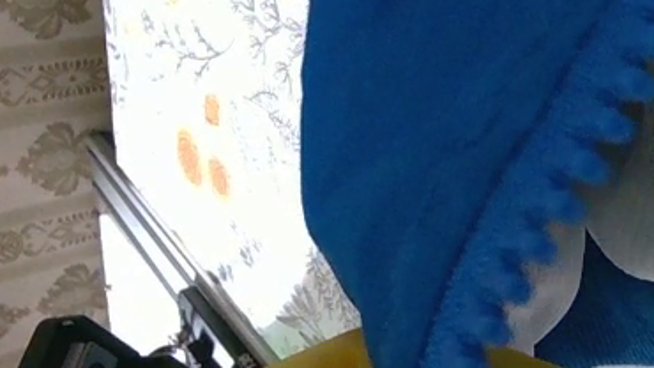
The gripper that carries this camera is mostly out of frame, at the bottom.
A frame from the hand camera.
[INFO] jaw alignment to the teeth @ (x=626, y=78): right: 1.7 centimeters, then up: 5.0 centimeters
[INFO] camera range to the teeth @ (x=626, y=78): 5.5 centimeters
